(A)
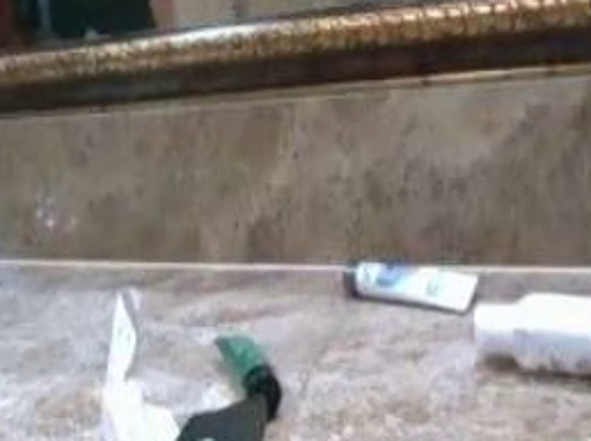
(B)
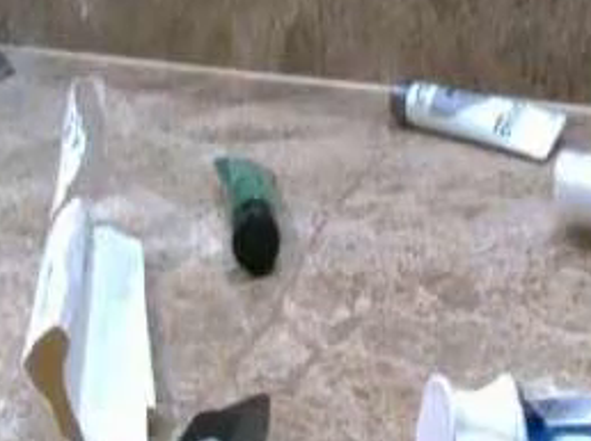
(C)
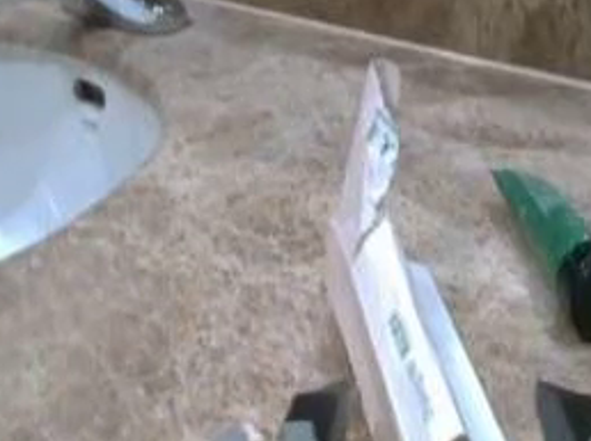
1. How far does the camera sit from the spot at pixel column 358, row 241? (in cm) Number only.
26.5
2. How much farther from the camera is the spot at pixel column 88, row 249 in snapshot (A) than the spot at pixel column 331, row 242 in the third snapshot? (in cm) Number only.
52.5
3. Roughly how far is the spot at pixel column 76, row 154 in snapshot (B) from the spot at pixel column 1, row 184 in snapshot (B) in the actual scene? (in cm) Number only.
17.0
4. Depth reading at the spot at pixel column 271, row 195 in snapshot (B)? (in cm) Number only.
39.9
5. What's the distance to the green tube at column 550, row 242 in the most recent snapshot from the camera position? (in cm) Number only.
29.1
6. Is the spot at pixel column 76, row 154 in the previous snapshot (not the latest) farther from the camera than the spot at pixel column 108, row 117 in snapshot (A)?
no
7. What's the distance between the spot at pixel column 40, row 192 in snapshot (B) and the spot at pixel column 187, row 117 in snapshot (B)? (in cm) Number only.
10.9
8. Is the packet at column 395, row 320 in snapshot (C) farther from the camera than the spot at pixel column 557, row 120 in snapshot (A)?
no
